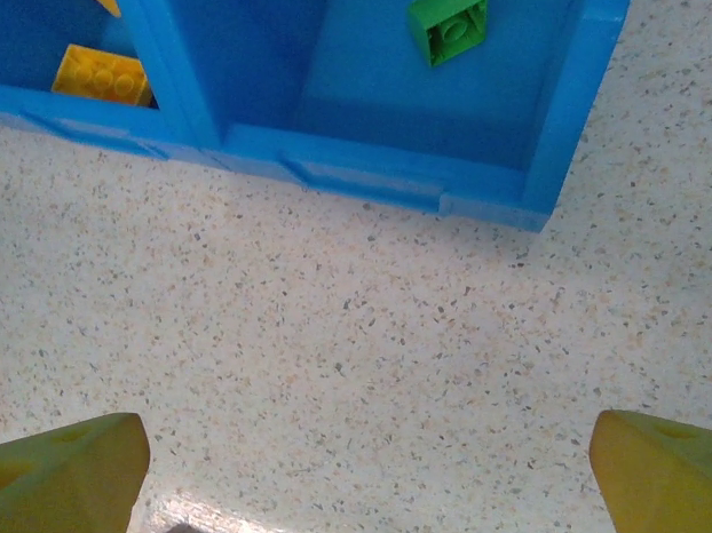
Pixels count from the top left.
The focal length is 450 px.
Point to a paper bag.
I'd need a view that shows the paper bag, and this one doesn't.
